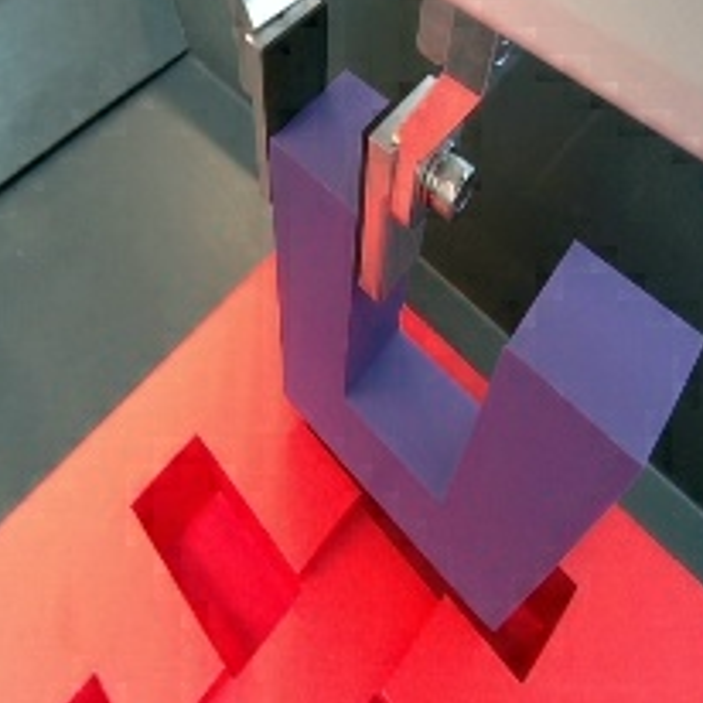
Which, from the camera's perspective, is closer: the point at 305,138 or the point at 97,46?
the point at 305,138

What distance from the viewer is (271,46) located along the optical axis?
0.123 meters

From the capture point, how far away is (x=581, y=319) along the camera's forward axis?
0.117 metres

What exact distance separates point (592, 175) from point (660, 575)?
0.128 m

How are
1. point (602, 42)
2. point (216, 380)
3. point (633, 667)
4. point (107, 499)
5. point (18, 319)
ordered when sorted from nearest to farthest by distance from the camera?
point (602, 42) < point (633, 667) < point (107, 499) < point (216, 380) < point (18, 319)

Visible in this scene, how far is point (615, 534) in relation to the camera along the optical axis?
0.203 meters

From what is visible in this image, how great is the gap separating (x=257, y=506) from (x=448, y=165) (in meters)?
0.133

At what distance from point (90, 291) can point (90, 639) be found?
0.182 meters

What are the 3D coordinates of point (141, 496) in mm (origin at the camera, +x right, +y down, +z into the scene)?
(-84, 44, 209)

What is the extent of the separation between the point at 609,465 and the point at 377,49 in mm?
240

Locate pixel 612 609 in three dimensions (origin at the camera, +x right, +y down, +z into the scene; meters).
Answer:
(0.089, 0.066, 0.192)

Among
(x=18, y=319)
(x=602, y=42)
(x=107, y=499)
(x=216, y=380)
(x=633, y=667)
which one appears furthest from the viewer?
(x=18, y=319)

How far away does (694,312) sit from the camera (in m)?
0.237

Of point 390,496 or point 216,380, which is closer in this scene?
point 390,496

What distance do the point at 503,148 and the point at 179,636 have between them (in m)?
0.221

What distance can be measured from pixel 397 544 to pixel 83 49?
13.96 inches

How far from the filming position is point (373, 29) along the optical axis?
0.964 ft

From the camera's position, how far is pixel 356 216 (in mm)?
128

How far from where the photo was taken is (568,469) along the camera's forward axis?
118 millimetres

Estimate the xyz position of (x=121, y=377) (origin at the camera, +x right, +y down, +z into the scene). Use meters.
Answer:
(-0.130, 0.011, 0.292)

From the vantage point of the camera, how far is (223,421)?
221 millimetres

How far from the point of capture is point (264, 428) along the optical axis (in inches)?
8.67

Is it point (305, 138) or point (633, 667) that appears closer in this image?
point (305, 138)
